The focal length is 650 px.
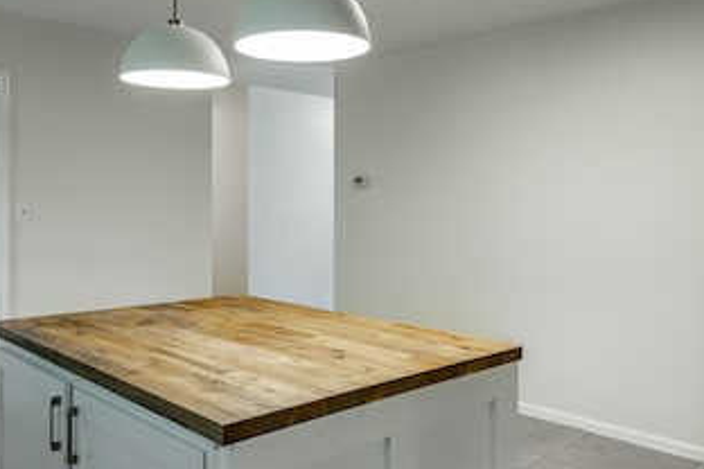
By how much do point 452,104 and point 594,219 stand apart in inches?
48.2

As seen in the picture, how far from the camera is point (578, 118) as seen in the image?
154 inches

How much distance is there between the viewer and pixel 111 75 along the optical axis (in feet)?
13.8

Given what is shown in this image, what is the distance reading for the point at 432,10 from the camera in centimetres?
377

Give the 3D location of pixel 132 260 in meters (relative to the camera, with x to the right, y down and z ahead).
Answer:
(-1.55, 0.17, 4.43)

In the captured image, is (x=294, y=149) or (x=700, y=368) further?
(x=294, y=149)

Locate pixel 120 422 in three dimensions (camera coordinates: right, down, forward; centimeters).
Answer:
(-54, 44, 150)

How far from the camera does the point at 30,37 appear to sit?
3791 mm

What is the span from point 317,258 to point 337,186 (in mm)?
2093

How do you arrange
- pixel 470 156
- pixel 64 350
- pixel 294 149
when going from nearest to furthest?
pixel 64 350, pixel 470 156, pixel 294 149

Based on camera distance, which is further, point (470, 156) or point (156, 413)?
point (470, 156)

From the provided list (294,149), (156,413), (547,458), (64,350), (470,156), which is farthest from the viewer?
(294,149)

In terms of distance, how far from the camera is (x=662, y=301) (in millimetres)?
3695

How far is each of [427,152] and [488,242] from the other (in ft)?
2.54

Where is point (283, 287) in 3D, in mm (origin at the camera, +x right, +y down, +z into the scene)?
(-758, 546, 6902)

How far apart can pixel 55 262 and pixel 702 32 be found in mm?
3908

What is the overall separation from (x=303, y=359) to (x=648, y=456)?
268 centimetres

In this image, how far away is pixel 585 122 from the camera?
3.90 meters

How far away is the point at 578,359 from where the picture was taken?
4.03m

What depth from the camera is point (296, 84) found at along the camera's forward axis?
618cm

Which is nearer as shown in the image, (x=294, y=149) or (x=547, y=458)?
(x=547, y=458)

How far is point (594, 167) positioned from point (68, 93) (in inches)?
128

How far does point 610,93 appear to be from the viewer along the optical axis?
12.4 feet
